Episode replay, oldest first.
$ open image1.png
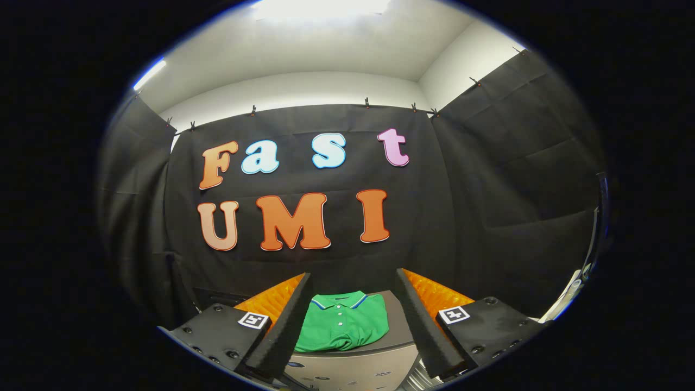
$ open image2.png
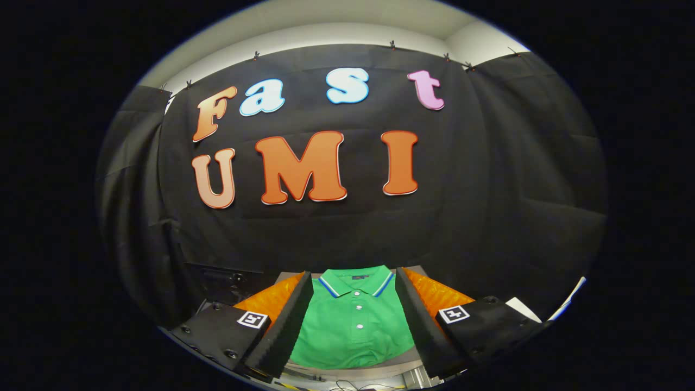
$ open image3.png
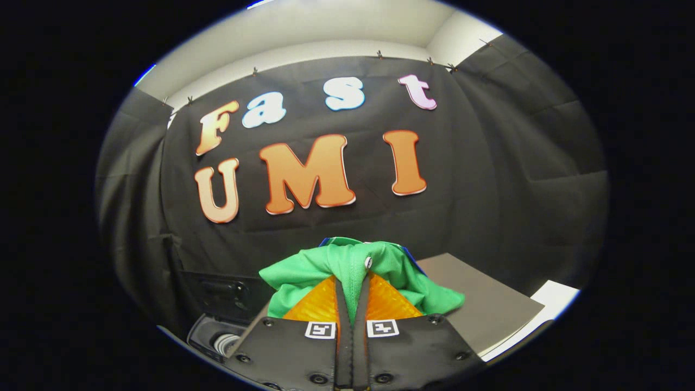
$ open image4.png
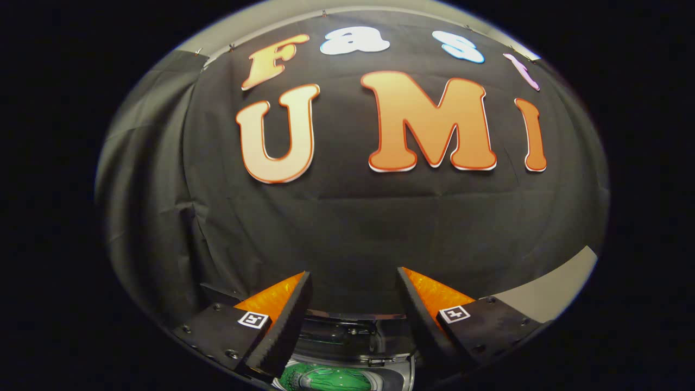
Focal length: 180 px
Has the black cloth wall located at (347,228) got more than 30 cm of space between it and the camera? yes
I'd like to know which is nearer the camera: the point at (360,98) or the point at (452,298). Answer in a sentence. The point at (452,298) is the nearer one.
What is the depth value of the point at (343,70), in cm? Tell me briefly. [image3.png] Around 71.2 cm.
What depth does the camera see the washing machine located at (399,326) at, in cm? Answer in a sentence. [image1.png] The washing machine located at (399,326) sits about 32.4 cm away.
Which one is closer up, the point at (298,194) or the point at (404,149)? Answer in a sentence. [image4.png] The closer one is the point at (404,149).
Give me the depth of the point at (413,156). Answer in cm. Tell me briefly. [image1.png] Around 106.2 cm.
